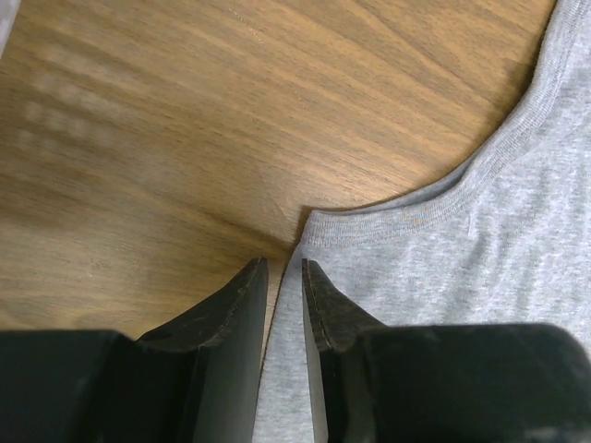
Of the surface at (54, 205) and the surface at (379, 280), the lower depth value goes to the surface at (54, 205).
The surface at (243, 408) and the surface at (446, 306) are 13.9 cm apart.
In this image, the depth of the surface at (118, 89) is roughly 12.8 cm.
Straight-line distance, the surface at (54, 205) to the surface at (54, 67): 4.8 cm.
Of the two, the surface at (481, 233) and the surface at (243, 408), the farther is the surface at (481, 233).
Seen from the camera, the surface at (54, 67) lies at a depth of 12.2 cm.
The scene depth at the surface at (446, 306) is 18.6 cm.
